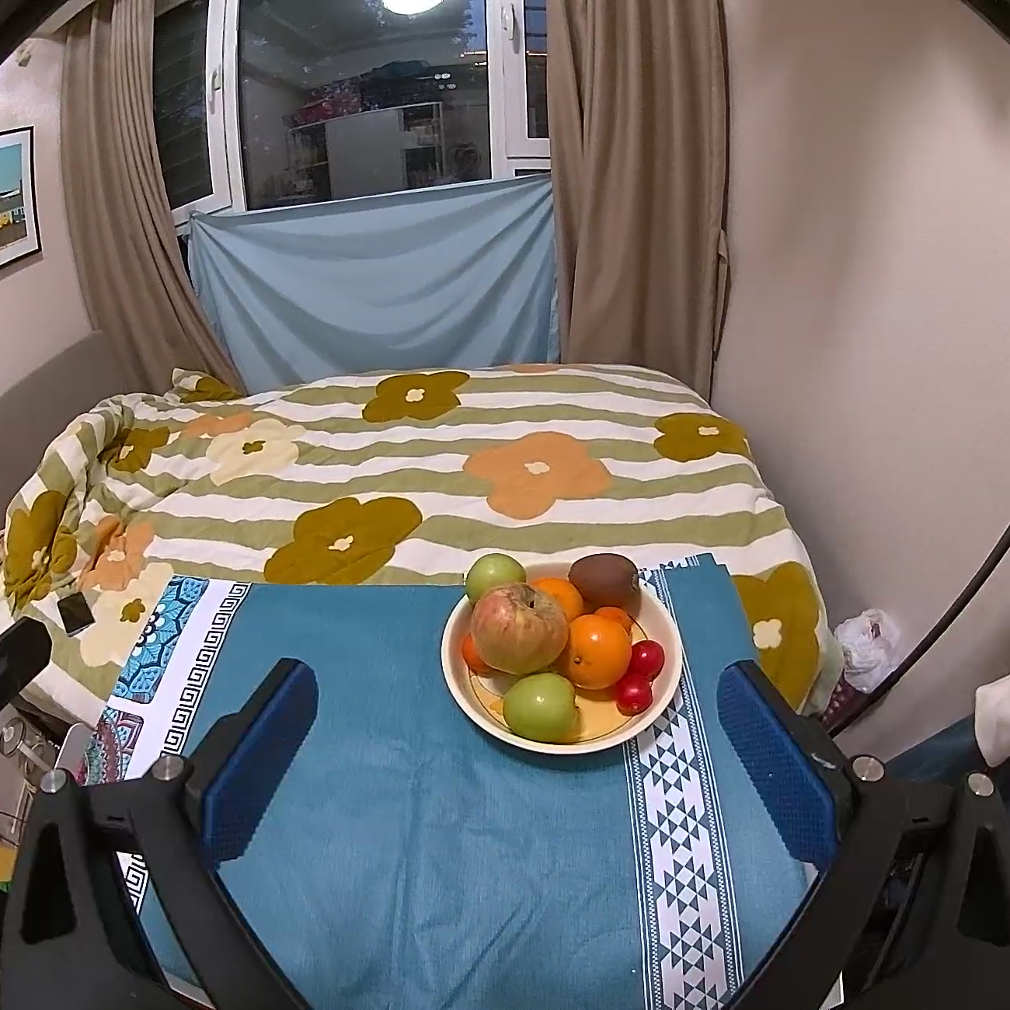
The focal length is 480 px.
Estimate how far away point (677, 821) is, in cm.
29.3
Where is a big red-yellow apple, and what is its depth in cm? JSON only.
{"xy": [519, 628], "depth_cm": 32.7}
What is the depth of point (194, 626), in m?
0.437
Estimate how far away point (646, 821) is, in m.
0.296
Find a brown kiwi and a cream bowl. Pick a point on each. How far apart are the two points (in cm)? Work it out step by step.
Brown kiwi: pixel (604, 581), depth ≈ 40.9 cm
Cream bowl: pixel (657, 704), depth ≈ 33.7 cm
Difference in the image plane ≈ 9.4 cm
Depth difference = 40.9 - 33.7 = 7.2 cm
Total distance = √(difference in the image plane² + depth difference²) = √(9.4² + 7.2²) = 11.8 cm
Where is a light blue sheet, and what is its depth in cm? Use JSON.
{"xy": [374, 280], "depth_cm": 139.0}
